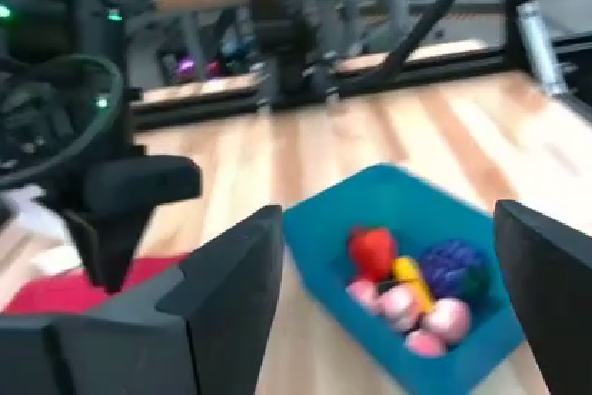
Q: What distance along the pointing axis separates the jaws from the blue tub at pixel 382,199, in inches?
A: The blue tub at pixel 382,199 is 12.0 inches ahead.
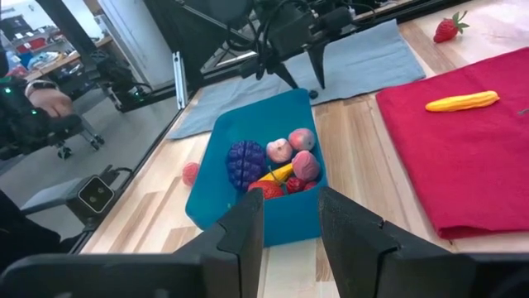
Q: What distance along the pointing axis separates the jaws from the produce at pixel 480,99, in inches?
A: The produce at pixel 480,99 is 7.5 inches ahead.
